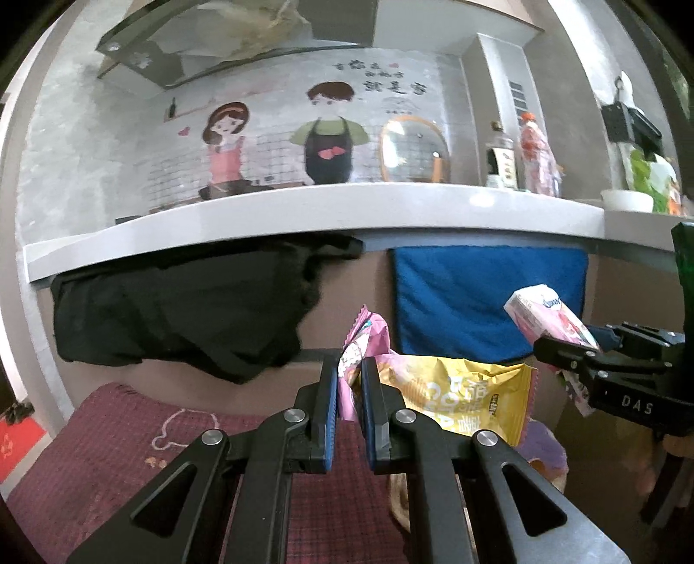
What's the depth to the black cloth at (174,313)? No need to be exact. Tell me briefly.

Somewhere near 0.30 m.

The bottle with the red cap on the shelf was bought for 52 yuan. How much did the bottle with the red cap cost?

The bottle with the red cap cost 52 yuan.

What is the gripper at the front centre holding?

Shiny pink and yellow packaging

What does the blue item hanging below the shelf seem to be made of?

Fabric

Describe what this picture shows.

Black grippers hold shiny packaging in front of a white shelf with bottles on it, with black and blue cloths hanging below and cartoon figures on the wall above.

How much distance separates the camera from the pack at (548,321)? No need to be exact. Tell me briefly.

Estimated at 0.14 m.

